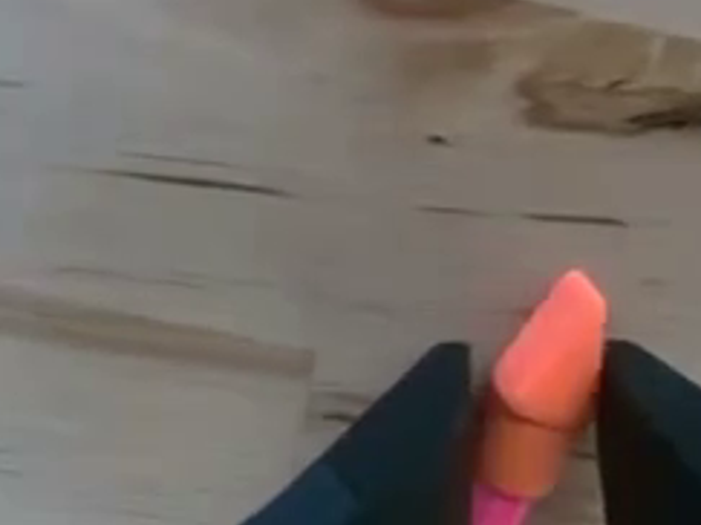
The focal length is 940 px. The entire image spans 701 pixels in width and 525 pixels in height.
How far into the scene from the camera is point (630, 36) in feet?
0.31

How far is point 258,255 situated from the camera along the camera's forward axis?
106mm

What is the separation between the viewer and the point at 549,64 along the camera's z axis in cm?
9.6

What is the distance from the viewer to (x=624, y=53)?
0.09 m

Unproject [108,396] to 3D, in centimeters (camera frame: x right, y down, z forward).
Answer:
(-2.8, 1.5, 11.3)

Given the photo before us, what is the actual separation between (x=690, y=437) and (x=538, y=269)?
30 millimetres

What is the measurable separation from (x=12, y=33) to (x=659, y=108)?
0.223ft

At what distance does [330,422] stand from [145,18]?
0.163ft

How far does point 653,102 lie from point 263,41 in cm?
4.1

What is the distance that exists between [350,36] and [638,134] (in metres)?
0.03

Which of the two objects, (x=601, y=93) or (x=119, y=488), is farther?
(x=119, y=488)

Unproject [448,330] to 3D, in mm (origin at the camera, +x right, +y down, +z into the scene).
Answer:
(11, 8, 106)

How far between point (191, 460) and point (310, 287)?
0.03 meters

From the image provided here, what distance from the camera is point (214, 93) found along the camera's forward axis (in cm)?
10.0

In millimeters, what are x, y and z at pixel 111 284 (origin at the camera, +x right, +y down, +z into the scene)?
(-26, 2, 109)

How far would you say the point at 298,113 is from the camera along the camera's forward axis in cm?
10.0

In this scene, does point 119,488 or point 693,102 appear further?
point 119,488

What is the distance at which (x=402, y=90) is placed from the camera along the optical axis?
0.10 metres

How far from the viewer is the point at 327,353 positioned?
109mm

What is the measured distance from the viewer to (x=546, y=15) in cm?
9.4
